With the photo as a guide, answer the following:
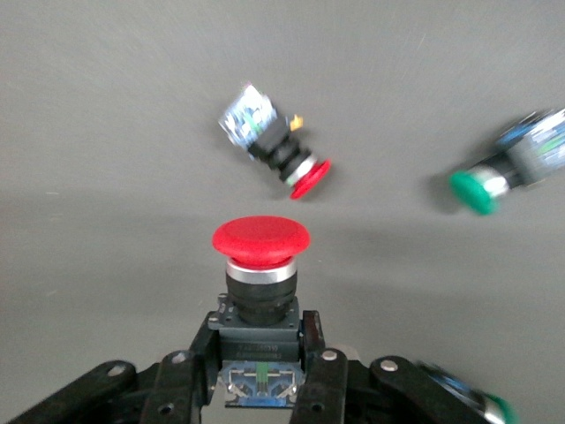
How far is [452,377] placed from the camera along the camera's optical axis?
0.297 meters

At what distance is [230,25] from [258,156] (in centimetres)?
9.5

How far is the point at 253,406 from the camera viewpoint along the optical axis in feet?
0.478

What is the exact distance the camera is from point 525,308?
29.1 centimetres

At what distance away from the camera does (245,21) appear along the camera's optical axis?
9.36 inches

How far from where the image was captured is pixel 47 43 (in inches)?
9.52

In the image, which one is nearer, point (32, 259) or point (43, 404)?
point (43, 404)

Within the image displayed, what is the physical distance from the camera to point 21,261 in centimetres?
28.3

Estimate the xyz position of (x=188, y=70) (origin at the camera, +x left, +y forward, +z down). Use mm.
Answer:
(70, 246, -105)

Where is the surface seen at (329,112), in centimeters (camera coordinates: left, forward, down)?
(-3.3, 25.2, -7.6)

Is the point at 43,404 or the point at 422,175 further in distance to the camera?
the point at 422,175

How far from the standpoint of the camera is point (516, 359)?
303 mm

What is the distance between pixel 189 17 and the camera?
0.237m

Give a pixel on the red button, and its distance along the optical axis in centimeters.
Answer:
(269, 146), 23.0 centimeters

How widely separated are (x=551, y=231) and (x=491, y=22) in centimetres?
16.8

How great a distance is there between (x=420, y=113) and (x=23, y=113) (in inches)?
11.66

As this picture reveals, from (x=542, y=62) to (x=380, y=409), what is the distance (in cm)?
26.8

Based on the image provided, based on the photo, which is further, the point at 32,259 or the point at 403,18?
the point at 32,259
